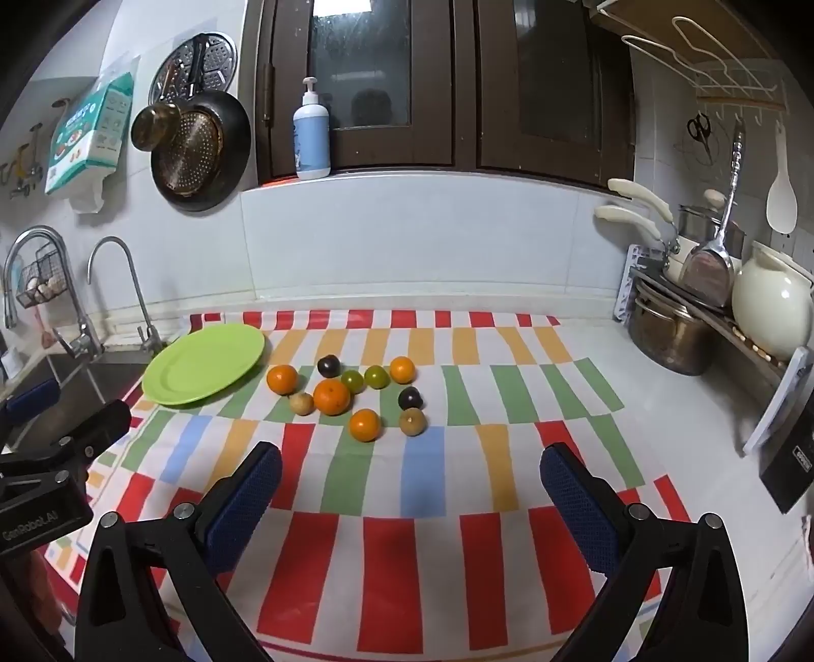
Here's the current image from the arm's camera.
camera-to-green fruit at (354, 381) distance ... 0.366 metres
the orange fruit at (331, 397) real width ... 0.040 metres
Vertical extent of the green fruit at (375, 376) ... 0.020 metres
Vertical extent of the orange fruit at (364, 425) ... 0.024 metres
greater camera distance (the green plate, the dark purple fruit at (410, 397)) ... The green plate
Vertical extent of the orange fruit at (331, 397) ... 0.033 metres
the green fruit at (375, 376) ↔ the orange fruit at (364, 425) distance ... 0.087 metres
